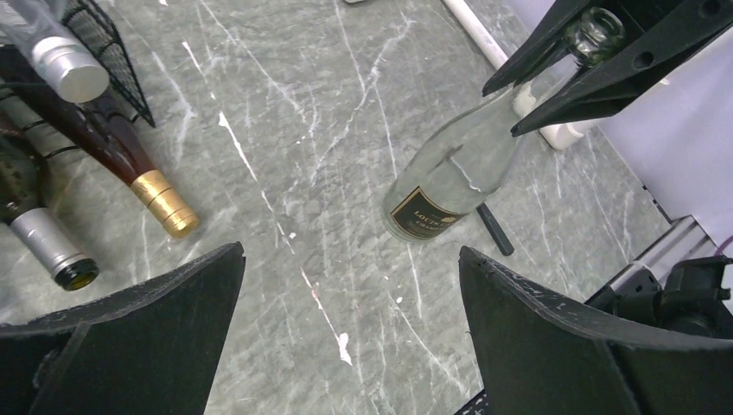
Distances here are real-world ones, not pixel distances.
d(the spot at pixel (78,352), the spot at pixel (69,211)): 380 mm.
distance from camera to the spot at pixel (69,211): 360 mm.
the spot at pixel (87,77) depth: 248 mm.
